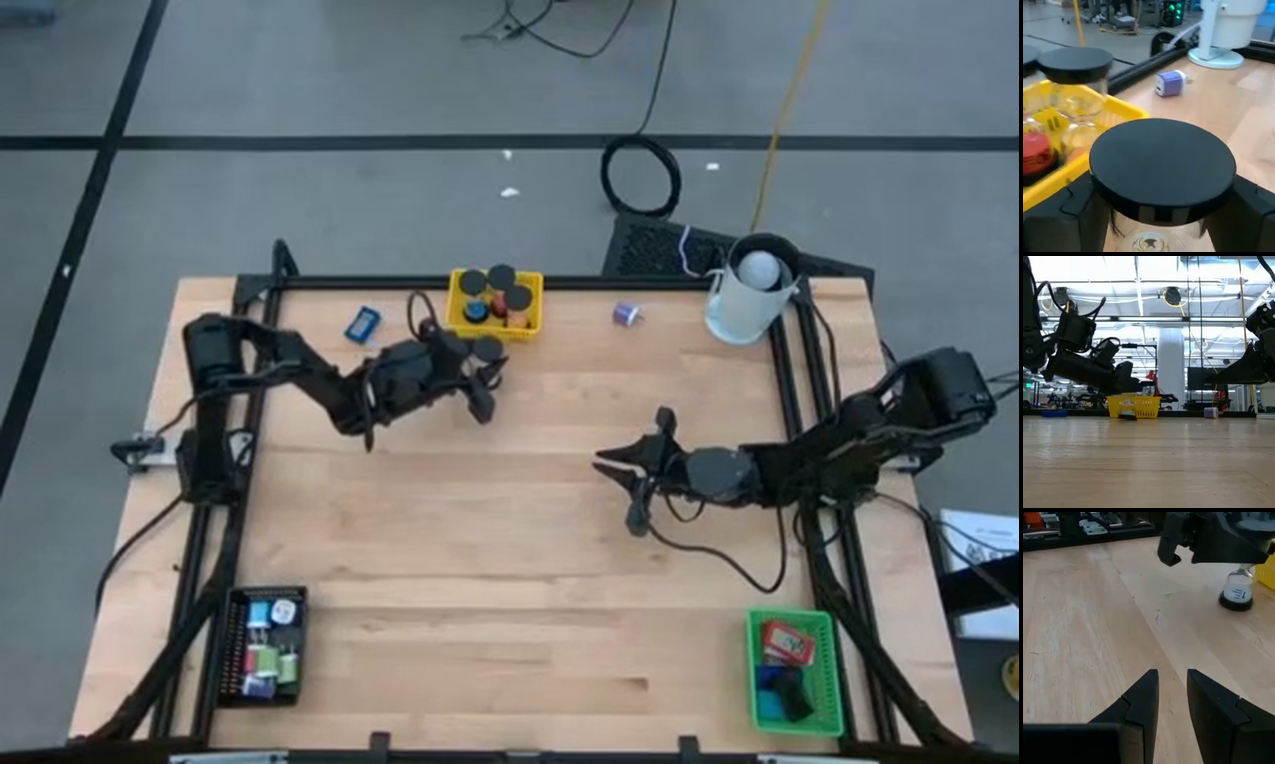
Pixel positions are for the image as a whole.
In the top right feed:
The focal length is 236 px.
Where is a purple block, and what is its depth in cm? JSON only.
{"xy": [1170, 83], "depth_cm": 31.4}
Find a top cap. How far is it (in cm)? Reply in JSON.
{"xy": [1164, 187], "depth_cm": 6.8}
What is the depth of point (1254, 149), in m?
0.233
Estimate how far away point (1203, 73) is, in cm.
39.9
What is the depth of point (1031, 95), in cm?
15.8
